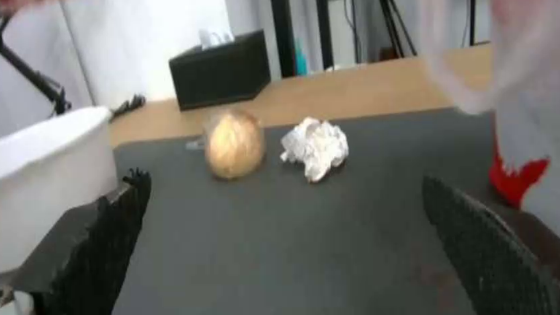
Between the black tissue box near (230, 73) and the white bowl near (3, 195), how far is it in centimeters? 46.6 cm
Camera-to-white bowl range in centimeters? 34.8 cm
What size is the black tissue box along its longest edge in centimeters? 22.5 cm
